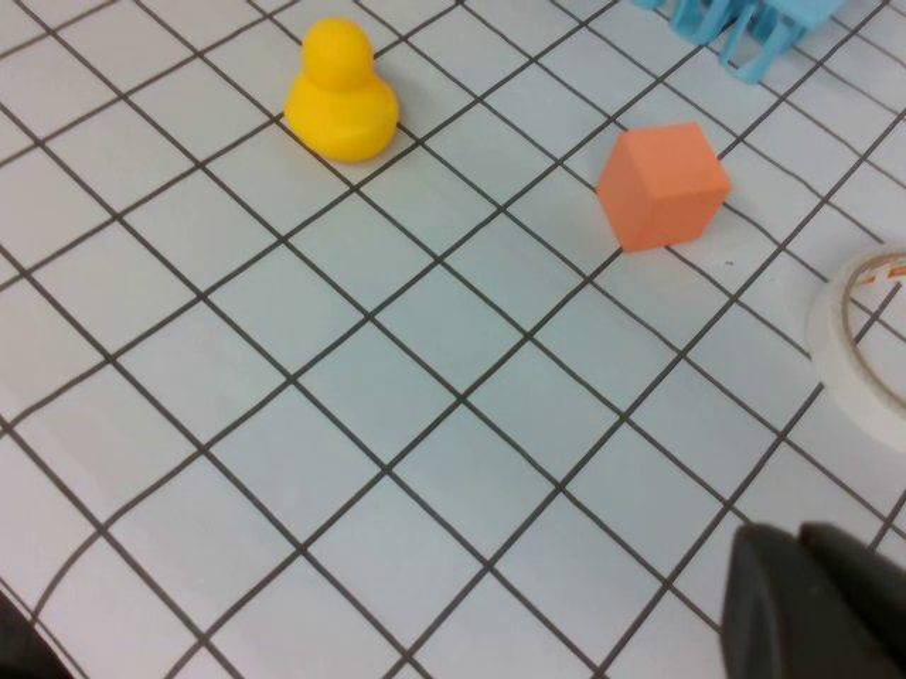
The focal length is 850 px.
Which is the more distant of the orange cube seen at [663, 183] and the rack seen at [752, 30]? rack
The orange cube seen at [663, 183] width (centimeters)? Just the number. 5
